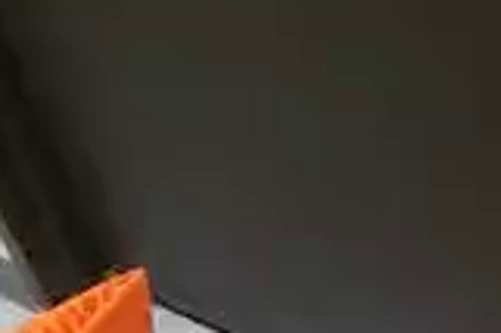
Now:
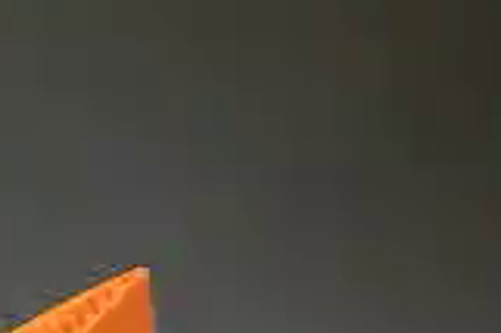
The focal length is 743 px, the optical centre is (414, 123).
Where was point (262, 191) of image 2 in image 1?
[406, 93]
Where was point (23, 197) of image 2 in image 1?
[206, 80]
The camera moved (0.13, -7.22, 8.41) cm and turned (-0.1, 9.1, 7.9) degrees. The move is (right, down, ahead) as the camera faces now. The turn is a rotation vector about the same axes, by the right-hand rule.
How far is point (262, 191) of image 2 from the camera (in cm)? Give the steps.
Same point in image 1: (406, 93)
Lens distortion: small
Without the rotation = (406, 93) rotated by (0.1, -9.1, -7.9) degrees = (283, 101)
Shift in y = 101 − 191 = -90 px
Pixels from centre = 101 − 123 = -22 px
Depth = (focal length × move down − pixels from centre × move ahead) / shift = (743 × (-7.22) − (-22) × 8.41) / (-90) = (-5364.46 − (-185.02)) / (-90) = -5179.44 / (-90) = 57.5 cm
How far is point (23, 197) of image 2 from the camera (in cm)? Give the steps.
Same point in image 1: (206, 80)
Lens distortion: small
Without the rotation = (206, 80) rotated by (0.1, -9.1, -7.9) degrees = (68, 115)
Shift in y = 115 − 197 = -82 px
Pixels from centre = 115 − 123 = -8 px
Depth = (focal length × move down − pixels from centre × move ahead) / shift = (743 × (-7.22) − (-8) × 8.41) / (-82) = (-5364.46 − (-67.28)) / (-82) = -5297.18 / (-82) = 64.6 cm
